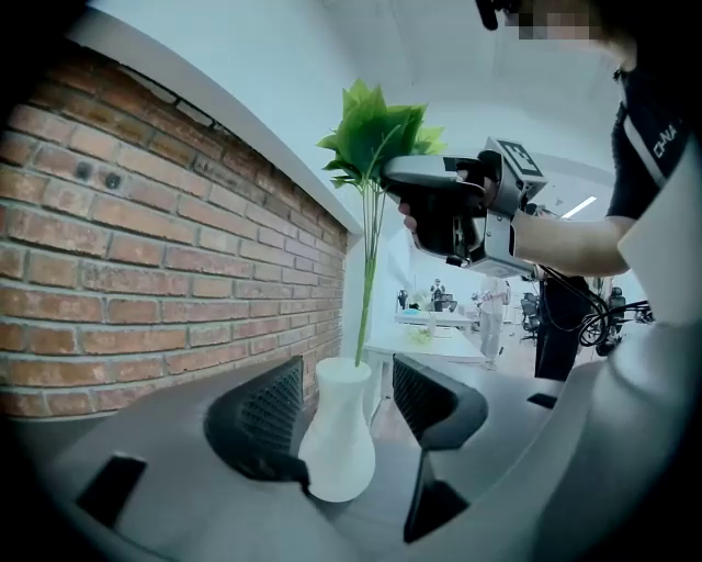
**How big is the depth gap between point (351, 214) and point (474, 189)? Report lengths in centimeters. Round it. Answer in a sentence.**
The depth of point (351, 214) exceeds that of point (474, 189) by 68 cm.

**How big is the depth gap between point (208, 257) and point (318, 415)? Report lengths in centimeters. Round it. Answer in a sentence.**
The depth of point (208, 257) exceeds that of point (318, 415) by 18 cm.

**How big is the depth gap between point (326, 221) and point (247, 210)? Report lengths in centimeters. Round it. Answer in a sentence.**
The depth of point (326, 221) exceeds that of point (247, 210) by 42 cm.

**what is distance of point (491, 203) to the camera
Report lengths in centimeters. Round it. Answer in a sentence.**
The distance between the camera and point (491, 203) comes out to 12 cm.

